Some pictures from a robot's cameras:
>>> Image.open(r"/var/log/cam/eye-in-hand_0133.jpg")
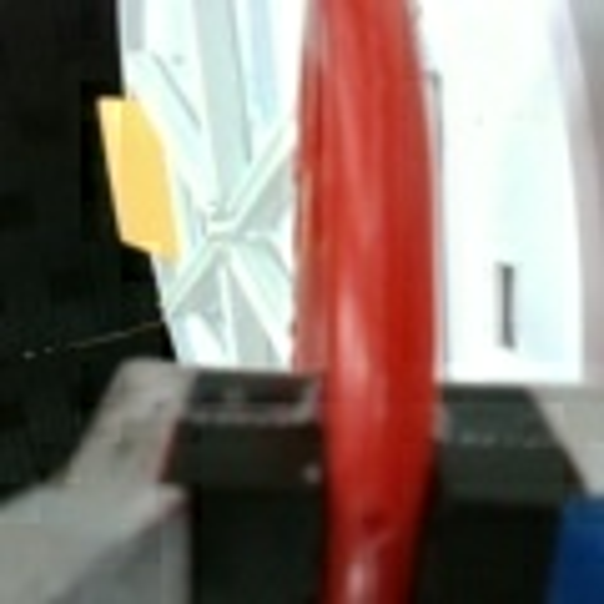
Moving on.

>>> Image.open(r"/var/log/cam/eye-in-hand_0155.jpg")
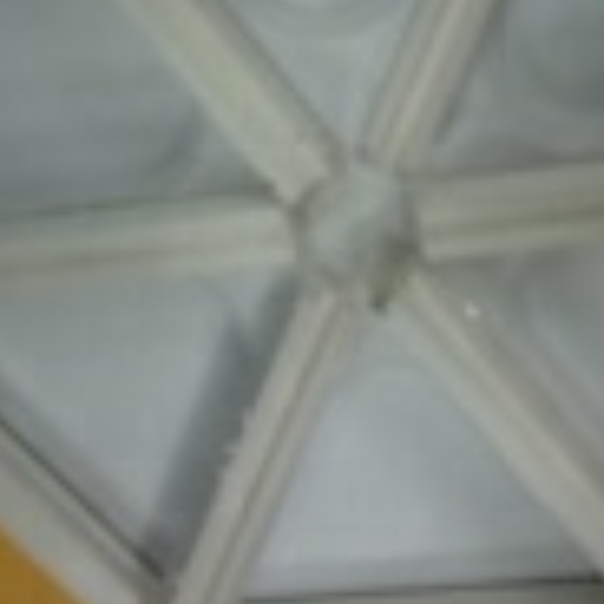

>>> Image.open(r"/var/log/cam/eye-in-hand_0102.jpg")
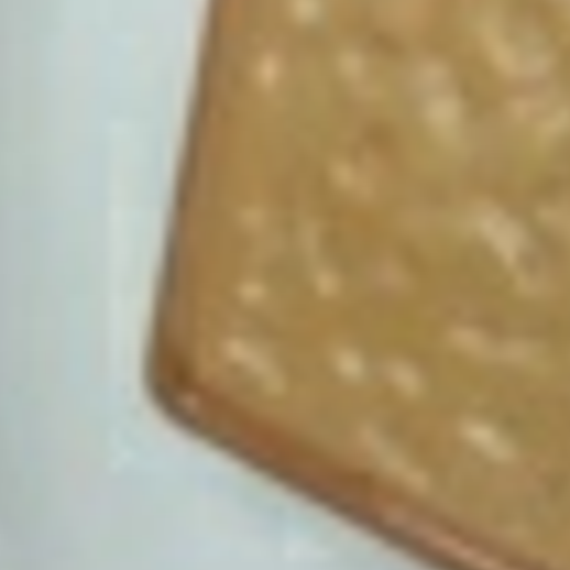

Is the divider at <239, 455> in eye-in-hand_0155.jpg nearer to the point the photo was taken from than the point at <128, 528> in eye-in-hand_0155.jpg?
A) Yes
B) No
A
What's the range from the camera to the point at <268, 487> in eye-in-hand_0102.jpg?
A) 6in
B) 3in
A
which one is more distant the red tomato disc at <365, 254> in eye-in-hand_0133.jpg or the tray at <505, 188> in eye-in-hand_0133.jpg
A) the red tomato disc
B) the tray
B
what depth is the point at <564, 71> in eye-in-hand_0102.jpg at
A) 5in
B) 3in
A
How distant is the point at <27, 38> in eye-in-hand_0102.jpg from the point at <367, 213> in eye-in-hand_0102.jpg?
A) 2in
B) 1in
A
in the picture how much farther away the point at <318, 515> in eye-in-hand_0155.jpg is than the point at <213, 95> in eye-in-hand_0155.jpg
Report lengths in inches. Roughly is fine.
2in.
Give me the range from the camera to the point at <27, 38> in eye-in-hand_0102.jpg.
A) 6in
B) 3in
A
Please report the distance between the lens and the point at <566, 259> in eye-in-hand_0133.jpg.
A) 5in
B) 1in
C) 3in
A
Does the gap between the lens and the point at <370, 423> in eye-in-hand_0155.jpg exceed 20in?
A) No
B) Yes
A
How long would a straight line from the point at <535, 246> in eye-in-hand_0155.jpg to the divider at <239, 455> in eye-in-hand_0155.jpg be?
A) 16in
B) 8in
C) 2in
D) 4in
C
